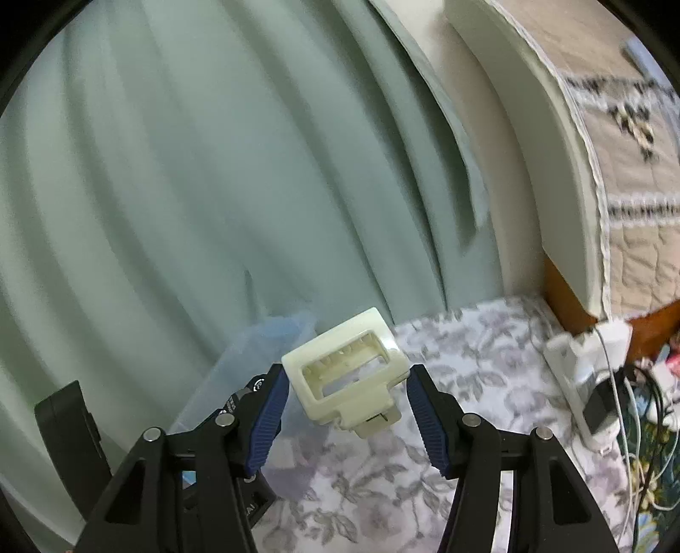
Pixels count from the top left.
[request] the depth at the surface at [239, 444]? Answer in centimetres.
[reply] 6.7 cm.
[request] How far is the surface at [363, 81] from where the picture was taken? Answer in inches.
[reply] 11.0 in.
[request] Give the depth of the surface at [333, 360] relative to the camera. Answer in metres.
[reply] 0.119 m.
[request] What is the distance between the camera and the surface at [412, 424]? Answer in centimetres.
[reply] 33.8 cm.
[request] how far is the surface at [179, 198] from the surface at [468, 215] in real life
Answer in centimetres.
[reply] 53.2 cm.
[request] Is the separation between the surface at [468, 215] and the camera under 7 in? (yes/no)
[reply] No.
